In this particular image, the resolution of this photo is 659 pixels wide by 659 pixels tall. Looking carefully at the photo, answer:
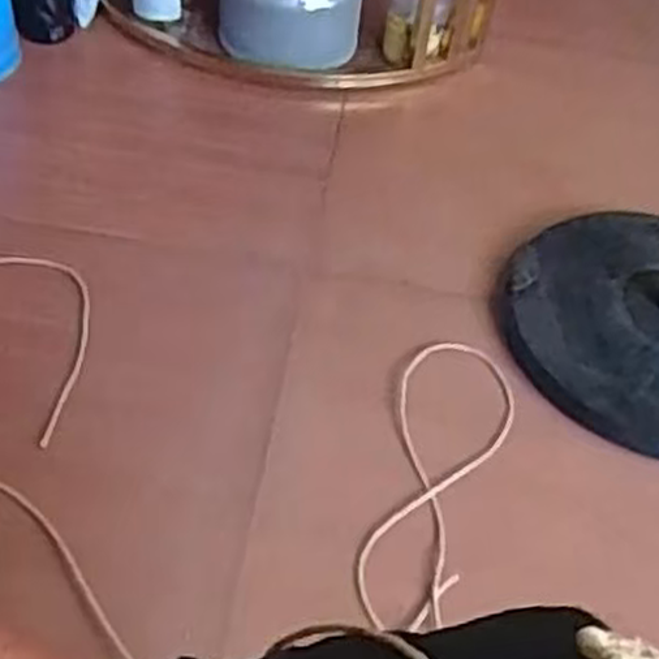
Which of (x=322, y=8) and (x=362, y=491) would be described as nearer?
(x=362, y=491)

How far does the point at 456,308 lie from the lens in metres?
1.18

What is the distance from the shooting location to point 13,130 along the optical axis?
49.71 inches

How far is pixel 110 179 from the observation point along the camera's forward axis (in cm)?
124.7

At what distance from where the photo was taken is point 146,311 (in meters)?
1.14

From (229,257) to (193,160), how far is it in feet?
0.51

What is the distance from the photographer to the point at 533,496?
1023 mm

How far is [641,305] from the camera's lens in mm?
1175

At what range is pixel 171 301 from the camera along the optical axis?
3.789ft

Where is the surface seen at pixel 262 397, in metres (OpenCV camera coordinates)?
(-0.071, 0.071, 1.087)

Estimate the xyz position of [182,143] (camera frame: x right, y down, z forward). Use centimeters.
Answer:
(-18.7, -23.7, 127.7)

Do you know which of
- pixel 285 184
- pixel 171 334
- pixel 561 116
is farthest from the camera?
pixel 561 116

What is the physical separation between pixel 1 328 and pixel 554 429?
594 mm

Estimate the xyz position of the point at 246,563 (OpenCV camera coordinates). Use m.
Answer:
(-0.078, 0.218, 0.981)

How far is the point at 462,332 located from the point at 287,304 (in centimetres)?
20.1

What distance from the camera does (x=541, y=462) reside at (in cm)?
105.0

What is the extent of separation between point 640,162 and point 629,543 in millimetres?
648

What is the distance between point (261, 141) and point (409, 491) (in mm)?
561

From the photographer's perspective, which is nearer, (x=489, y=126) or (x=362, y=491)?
(x=362, y=491)

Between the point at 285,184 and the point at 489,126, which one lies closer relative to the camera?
the point at 285,184

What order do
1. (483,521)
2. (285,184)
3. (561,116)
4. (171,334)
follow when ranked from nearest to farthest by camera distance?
(483,521)
(171,334)
(285,184)
(561,116)

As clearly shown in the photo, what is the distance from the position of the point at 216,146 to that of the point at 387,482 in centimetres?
49.9

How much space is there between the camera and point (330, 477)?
103.0 cm
